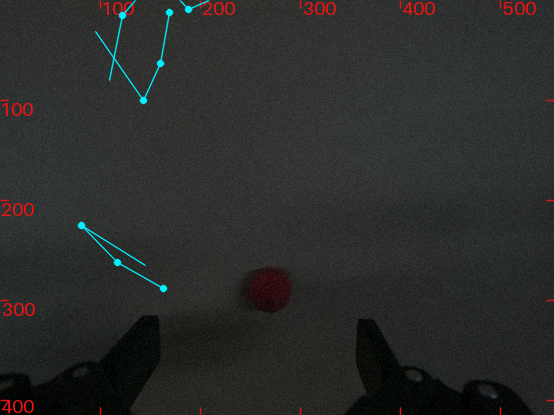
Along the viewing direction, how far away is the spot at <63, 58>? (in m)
0.226 m
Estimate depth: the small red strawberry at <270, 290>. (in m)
0.236 m
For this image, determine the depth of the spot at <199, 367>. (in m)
0.247 m
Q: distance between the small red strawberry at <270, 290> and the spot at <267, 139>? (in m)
0.110 m
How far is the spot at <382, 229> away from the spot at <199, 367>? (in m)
0.175 m
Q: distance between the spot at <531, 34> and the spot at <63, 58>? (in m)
0.371 m
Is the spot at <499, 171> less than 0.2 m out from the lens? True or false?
False
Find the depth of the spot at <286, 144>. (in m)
0.254 m
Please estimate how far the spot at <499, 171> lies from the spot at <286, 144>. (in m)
0.187 m
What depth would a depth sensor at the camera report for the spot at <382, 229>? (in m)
0.268 m
